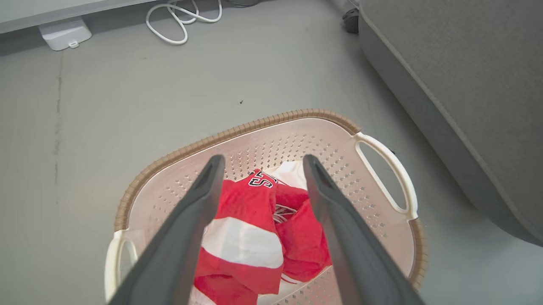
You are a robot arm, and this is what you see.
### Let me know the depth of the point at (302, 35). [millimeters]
555 millimeters

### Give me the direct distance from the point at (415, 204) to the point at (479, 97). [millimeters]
202 millimeters

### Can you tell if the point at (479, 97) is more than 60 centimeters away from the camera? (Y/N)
N

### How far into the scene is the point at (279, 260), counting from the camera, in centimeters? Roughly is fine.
21 centimeters

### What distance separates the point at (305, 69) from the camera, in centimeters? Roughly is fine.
51 centimeters

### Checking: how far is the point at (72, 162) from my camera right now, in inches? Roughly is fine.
14 inches

